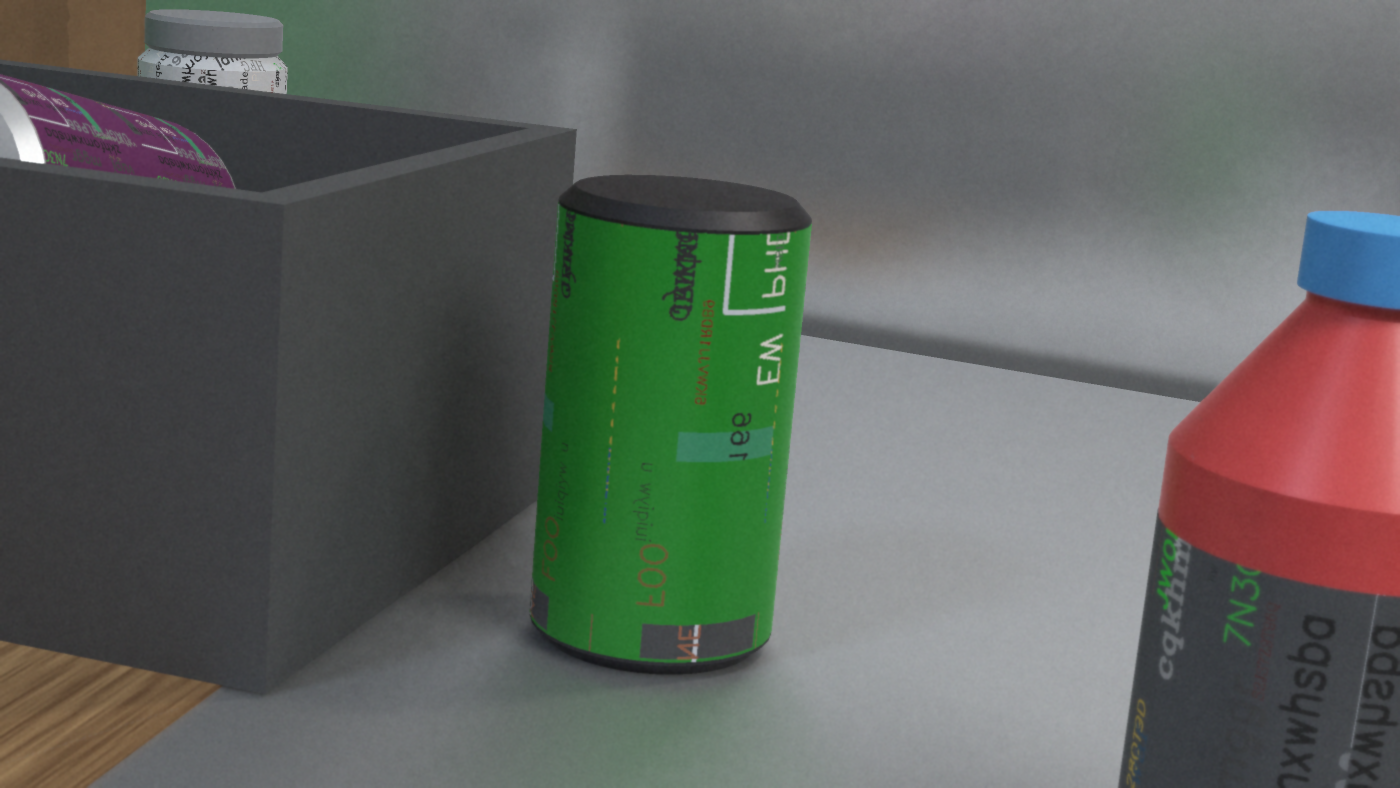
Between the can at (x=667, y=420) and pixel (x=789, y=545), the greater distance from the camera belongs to pixel (x=789, y=545).
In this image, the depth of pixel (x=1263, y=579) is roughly 37.5 centimetres.
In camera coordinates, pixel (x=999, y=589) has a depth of 63.6 centimetres.
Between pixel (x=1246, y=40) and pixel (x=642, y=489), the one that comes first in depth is pixel (x=642, y=489).
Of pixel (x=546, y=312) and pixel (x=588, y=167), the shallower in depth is pixel (x=546, y=312).
